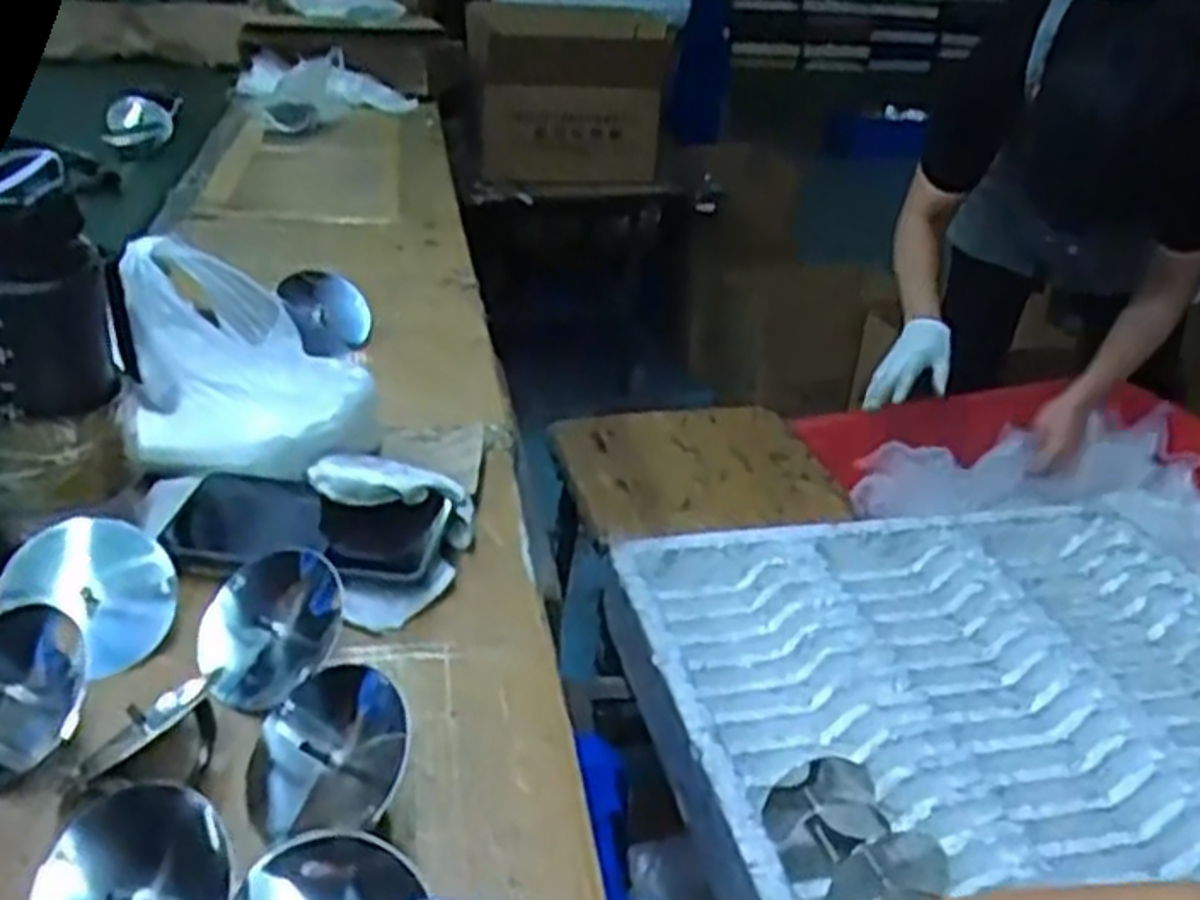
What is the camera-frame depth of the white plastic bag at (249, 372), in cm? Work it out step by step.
Opposite edges: (136, 390), (378, 390)
True size across the view ≈ 14.9 cm
Apparent size = 378 - 136 = 242 px
Focal length ≈ 1090 px
Depth = focal length * true size / apparent size = 1090 * 14.9 / 242 = 67.1 cm
